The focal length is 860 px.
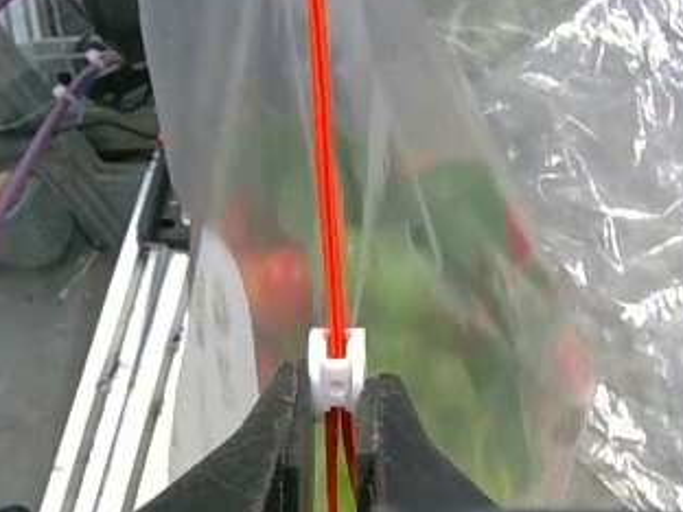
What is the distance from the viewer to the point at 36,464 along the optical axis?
1282mm

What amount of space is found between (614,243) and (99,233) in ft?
3.56

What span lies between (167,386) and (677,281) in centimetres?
25.7

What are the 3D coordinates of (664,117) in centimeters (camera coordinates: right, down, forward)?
(17.4, -7.5, 45.7)

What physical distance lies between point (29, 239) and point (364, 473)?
1.40 m

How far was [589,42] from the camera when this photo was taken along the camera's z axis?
1.605ft

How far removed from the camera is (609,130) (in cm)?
45.8

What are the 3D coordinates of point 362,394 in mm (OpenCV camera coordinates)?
(3, 21, 128)

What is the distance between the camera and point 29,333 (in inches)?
56.31

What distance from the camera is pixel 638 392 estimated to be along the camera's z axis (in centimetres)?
38.6

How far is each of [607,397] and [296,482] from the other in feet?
1.06

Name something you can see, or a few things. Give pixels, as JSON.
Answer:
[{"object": "zipper", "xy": [320, 92]}, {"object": "food", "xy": [397, 298]}]

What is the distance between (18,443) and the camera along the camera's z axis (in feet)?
4.31

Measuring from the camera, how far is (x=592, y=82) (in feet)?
1.56

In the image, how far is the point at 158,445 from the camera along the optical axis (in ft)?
1.39
